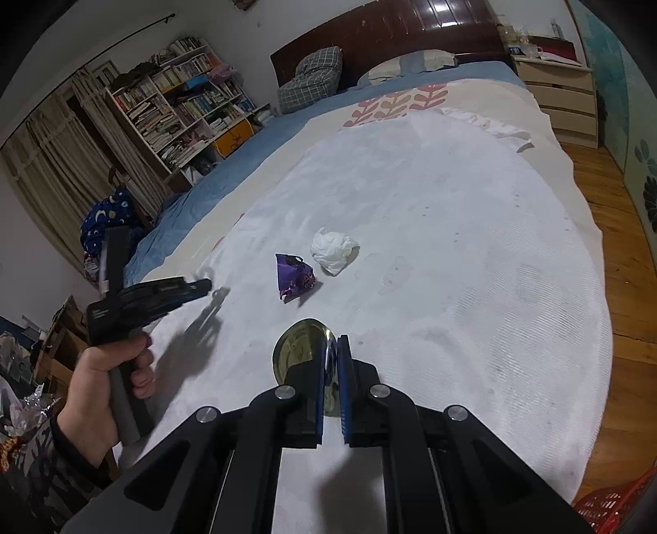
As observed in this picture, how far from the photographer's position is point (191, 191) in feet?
4.388

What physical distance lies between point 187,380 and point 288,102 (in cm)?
184.3

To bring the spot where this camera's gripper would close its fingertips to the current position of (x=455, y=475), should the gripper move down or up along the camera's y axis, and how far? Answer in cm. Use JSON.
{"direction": "down", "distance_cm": 1.7}

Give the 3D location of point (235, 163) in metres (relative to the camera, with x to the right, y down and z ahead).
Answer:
(-0.487, -0.619, 1.153)

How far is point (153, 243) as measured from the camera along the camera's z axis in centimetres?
96.7

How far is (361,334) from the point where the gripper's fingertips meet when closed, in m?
0.050

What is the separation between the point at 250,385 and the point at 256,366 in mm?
18

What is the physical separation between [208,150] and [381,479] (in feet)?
7.608

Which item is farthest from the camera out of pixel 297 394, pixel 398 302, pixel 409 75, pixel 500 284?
pixel 409 75

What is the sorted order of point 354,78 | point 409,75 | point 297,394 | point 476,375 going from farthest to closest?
point 354,78
point 409,75
point 476,375
point 297,394

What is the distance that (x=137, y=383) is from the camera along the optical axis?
17.3 cm

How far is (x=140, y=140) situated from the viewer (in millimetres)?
1408

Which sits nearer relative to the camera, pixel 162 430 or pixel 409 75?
pixel 162 430

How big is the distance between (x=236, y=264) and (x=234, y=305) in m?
0.101

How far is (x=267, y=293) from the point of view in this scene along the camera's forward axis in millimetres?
267

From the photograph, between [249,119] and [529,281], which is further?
[249,119]

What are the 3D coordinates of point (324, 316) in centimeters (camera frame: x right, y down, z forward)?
(-0.3, 2.8, 20.3)

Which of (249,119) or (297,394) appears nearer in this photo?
(297,394)

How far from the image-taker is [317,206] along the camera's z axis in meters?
0.367

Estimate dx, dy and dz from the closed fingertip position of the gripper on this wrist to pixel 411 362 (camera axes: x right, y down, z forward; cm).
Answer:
(4.9, 1.2, 1.3)

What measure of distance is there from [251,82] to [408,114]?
2.398m

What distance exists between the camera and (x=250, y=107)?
2.087 m

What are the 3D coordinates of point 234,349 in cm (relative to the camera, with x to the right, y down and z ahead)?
(-9.2, 6.6, 22.8)

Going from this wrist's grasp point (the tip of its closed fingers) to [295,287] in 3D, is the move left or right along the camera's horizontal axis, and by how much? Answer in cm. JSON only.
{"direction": "left", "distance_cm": 3.1}

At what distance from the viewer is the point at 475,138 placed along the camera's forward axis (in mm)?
242

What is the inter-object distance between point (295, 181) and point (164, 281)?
0.361m

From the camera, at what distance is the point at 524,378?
0.102 meters
